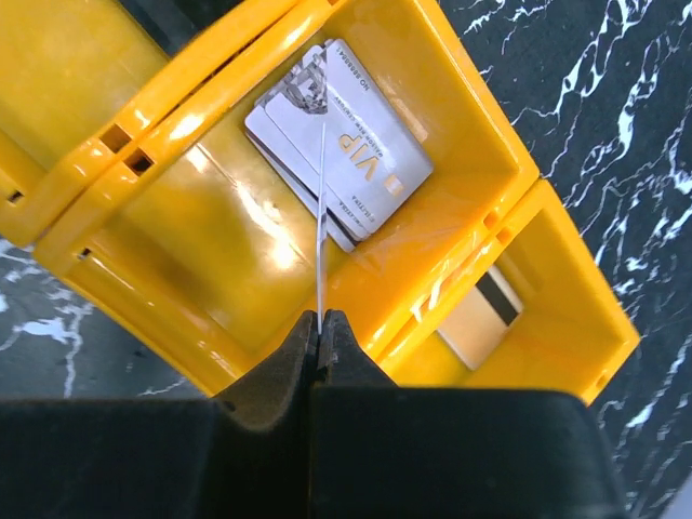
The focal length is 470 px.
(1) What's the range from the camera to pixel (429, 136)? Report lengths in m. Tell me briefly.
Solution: Pixel (429, 136) lies at roughly 0.240 m from the camera.
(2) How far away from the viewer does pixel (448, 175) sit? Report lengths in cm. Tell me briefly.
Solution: From where the picture was taken, pixel (448, 175) is about 25.2 cm away.
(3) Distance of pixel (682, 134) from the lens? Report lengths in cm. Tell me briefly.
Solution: Pixel (682, 134) is at a depth of 35.7 cm.
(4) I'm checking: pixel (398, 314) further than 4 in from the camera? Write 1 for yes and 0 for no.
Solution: 1
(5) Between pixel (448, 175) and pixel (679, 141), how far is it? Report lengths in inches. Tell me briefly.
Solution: The estimated distance from pixel (448, 175) to pixel (679, 141) is 9.1 in.
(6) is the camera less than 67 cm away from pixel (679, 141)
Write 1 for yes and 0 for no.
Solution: 1
